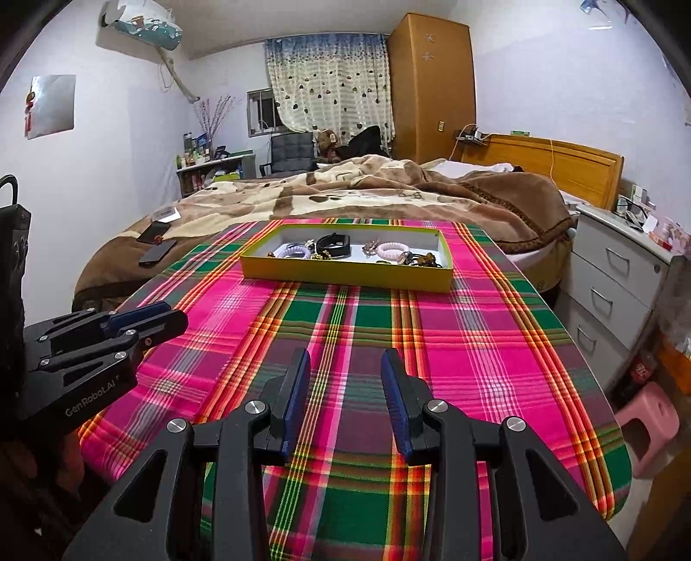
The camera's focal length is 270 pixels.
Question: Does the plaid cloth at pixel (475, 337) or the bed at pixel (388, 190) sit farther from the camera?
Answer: The bed.

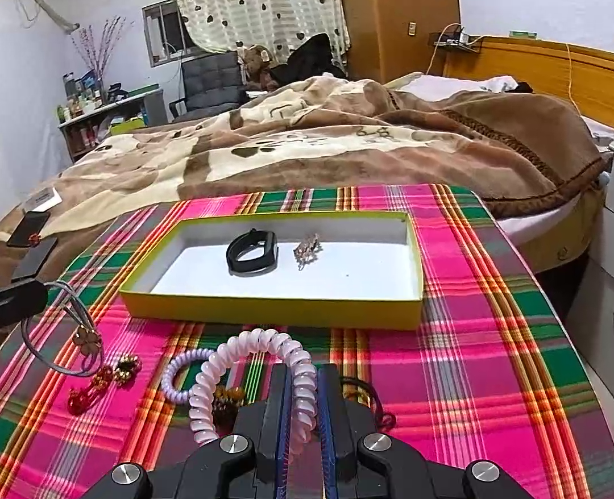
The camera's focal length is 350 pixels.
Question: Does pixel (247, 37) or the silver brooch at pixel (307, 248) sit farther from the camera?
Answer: Pixel (247, 37).

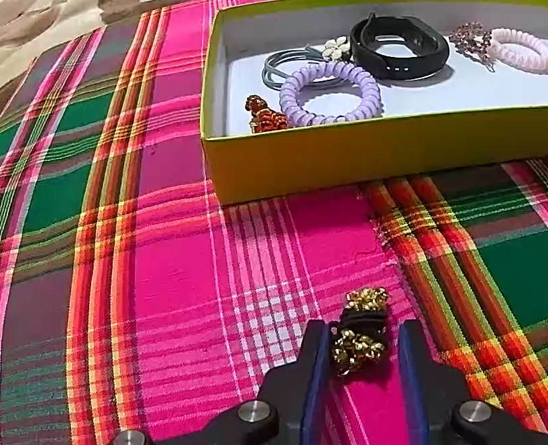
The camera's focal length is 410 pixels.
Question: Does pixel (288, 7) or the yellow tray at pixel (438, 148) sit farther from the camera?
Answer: Pixel (288, 7).

